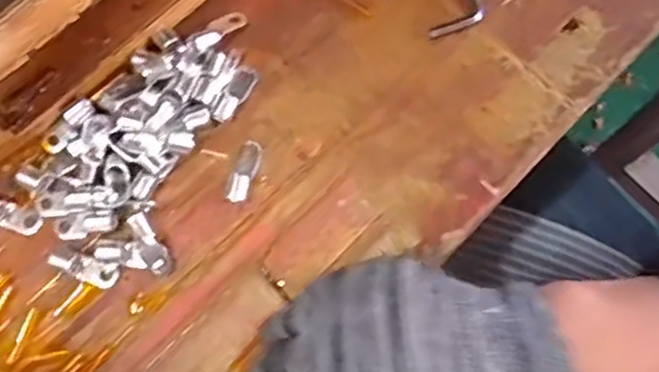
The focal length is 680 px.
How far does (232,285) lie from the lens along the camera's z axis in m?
0.319

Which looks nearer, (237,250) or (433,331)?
(433,331)

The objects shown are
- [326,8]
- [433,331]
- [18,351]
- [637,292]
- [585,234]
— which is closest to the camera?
[433,331]

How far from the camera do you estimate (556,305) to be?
25.1cm

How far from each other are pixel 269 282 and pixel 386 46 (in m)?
0.132

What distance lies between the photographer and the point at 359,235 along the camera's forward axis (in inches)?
12.69

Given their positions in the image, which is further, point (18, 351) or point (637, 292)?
point (18, 351)

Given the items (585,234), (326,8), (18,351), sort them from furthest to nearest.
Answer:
(585,234) > (326,8) > (18,351)

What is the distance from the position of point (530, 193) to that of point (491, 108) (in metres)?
0.207

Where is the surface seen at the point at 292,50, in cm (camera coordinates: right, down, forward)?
(-1.9, -6.9, 34.6)

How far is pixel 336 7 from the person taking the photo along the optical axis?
1.145 ft

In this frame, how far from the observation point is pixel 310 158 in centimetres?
33.2

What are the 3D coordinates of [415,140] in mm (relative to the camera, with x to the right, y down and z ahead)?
(42, -22, 330)

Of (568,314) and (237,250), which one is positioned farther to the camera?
(237,250)

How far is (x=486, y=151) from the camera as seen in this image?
32.5 centimetres

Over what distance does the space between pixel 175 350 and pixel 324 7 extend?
0.185 metres

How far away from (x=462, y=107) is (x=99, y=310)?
20.0cm

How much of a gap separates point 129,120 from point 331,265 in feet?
0.398

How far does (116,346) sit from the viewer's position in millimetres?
317

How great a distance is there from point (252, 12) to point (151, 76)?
0.205 ft

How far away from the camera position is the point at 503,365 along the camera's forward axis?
236 mm

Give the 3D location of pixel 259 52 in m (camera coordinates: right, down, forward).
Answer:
(-0.036, -0.068, 0.346)

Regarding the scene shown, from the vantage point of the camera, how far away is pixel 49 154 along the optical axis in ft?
1.111
